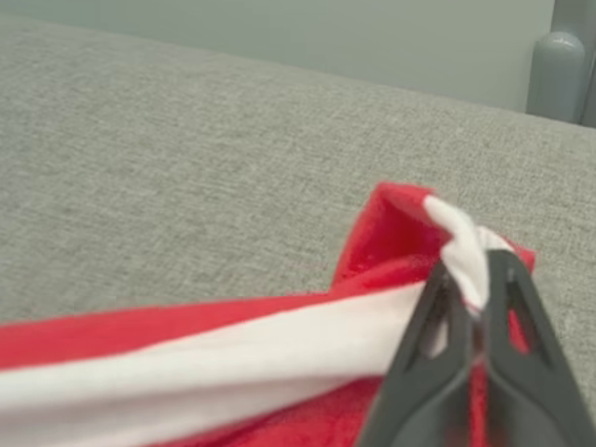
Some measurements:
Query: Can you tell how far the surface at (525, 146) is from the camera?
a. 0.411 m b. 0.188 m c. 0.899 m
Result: b. 0.188 m
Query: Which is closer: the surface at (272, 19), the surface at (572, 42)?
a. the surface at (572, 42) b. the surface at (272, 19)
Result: a. the surface at (572, 42)
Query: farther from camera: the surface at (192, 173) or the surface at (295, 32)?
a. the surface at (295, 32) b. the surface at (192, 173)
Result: a. the surface at (295, 32)
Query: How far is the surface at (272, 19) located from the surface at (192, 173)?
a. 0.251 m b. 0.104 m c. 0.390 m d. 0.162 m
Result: c. 0.390 m
